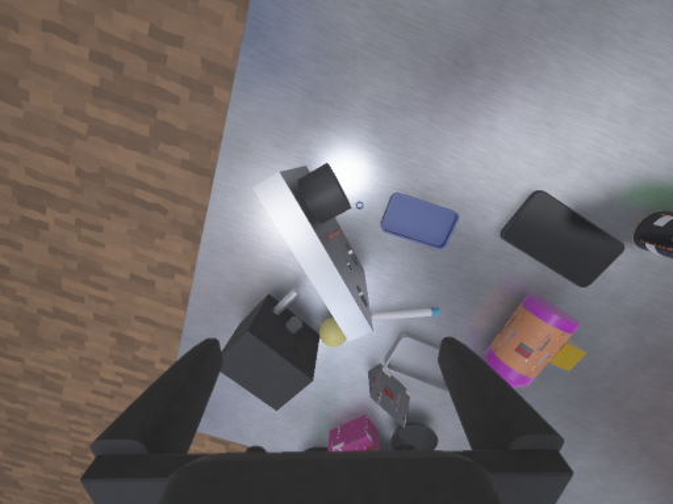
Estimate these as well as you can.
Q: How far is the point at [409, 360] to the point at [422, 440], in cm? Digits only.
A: 18.0
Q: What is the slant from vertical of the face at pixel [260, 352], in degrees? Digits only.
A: 89
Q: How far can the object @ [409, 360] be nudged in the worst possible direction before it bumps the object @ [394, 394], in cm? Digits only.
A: 0.7
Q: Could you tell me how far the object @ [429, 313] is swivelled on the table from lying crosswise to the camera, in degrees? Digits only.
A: 6
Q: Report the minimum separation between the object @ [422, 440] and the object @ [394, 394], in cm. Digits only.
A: 3.5
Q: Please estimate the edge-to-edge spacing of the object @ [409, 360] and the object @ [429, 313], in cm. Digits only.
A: 3.0
